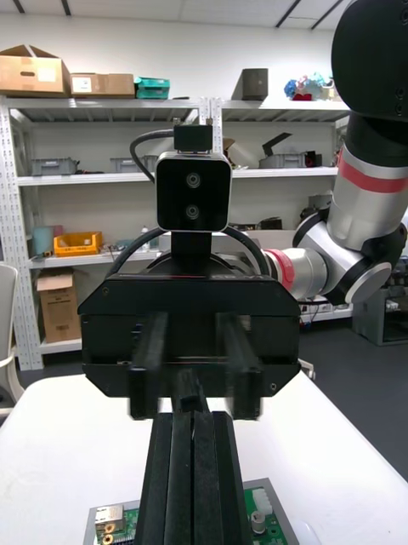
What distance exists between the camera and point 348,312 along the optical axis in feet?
10.613

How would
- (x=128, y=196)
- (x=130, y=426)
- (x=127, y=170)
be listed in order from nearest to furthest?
(x=130, y=426) < (x=127, y=170) < (x=128, y=196)

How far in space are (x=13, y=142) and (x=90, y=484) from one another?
8.972 ft

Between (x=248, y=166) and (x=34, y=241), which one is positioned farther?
(x=248, y=166)

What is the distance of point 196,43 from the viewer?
2.992 meters

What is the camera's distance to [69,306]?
274.3cm

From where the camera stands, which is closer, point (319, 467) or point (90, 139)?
point (319, 467)

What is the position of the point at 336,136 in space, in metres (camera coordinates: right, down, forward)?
(1.373, -1.370, 3.370)

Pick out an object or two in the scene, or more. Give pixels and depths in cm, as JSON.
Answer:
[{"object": "board", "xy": [114, 521], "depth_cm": 31.6}]

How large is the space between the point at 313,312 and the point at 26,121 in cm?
301.8

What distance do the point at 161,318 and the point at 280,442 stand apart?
58.2 centimetres

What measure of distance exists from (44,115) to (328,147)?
2678mm

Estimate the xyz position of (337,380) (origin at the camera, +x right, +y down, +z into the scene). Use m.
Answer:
(0.944, 0.753, 2.291)

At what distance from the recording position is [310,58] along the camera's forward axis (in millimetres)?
3198

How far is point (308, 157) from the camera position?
3.237 m

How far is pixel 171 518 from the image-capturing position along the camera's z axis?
7.1 centimetres

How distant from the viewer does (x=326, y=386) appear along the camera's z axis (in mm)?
2219

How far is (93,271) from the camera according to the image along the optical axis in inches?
117.46
